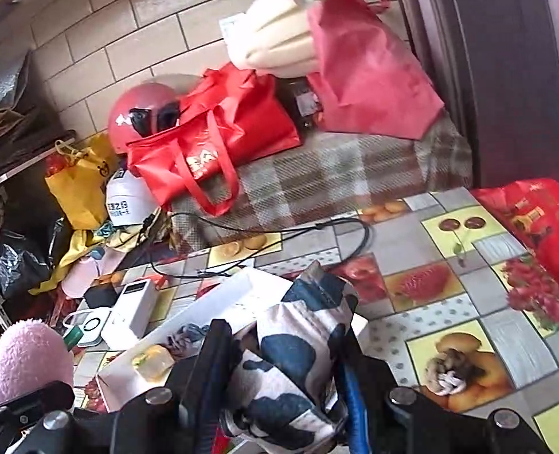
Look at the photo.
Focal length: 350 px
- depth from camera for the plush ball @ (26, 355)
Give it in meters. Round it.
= 0.16
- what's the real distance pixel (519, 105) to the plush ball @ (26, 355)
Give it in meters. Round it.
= 0.92
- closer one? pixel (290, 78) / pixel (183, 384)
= pixel (183, 384)
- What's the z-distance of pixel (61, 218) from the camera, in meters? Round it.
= 0.95
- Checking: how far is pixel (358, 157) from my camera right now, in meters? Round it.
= 0.74
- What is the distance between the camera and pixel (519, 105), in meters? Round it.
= 0.64
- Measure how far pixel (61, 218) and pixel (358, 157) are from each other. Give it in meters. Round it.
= 0.88
